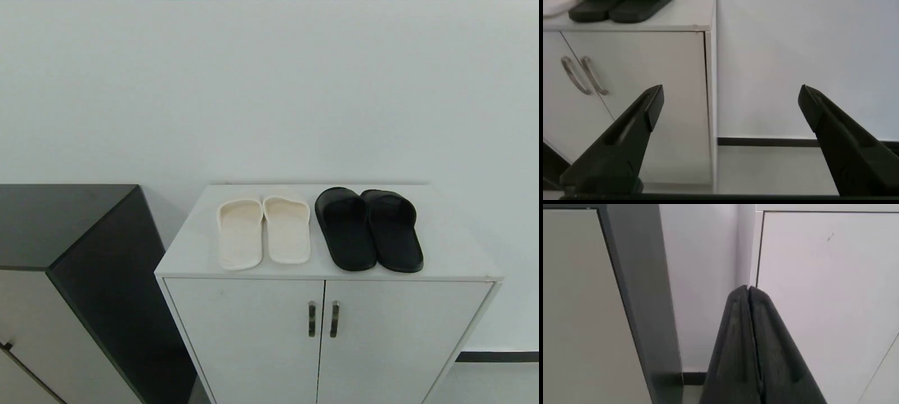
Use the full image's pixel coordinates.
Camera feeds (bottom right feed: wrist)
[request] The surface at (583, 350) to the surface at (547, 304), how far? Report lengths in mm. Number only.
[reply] 89
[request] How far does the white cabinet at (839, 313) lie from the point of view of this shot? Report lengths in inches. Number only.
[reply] 14.5
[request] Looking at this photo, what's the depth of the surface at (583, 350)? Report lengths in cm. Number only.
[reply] 41.1
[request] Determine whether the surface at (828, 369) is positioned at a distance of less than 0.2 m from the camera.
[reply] No.
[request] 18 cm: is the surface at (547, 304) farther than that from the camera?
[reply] Yes.
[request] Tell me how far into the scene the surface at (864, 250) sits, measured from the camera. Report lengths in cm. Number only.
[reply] 31.0
